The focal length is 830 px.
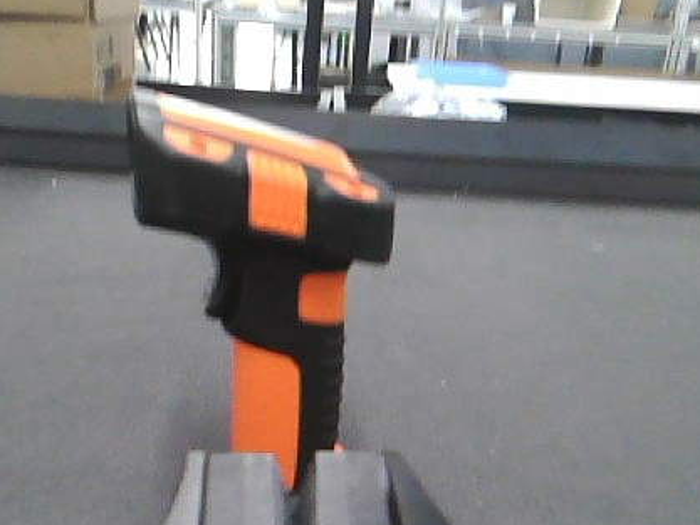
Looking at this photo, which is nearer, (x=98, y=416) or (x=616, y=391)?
(x=98, y=416)

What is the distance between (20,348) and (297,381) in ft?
0.875

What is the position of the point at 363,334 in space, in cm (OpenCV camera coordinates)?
(0.9, 5.0, 56.5)

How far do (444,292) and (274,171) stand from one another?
15.47 inches

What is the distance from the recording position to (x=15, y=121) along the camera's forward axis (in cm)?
91.4

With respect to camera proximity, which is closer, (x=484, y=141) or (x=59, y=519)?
(x=59, y=519)

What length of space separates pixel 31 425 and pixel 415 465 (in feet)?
0.662

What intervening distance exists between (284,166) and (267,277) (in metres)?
0.043

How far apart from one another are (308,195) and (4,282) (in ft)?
1.336

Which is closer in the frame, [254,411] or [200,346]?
[254,411]

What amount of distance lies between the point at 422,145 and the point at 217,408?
21.39 inches

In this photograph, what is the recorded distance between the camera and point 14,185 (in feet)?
2.782

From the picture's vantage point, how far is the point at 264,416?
0.324 metres

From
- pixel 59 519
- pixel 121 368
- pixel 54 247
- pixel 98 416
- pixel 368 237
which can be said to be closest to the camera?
pixel 368 237

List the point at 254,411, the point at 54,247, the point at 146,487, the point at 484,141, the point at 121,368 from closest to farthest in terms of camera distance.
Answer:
the point at 254,411, the point at 146,487, the point at 121,368, the point at 54,247, the point at 484,141

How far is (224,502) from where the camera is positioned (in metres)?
0.103

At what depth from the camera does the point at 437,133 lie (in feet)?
3.053

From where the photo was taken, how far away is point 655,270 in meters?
0.739

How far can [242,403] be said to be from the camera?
0.326 meters

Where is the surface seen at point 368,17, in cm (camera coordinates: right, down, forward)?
(4.2, -56.8, 196.0)

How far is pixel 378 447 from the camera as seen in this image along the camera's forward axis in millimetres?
435

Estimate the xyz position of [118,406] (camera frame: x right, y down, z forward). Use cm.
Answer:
(-12.9, 8.1, 45.3)

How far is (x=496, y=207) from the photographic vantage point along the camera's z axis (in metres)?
0.902
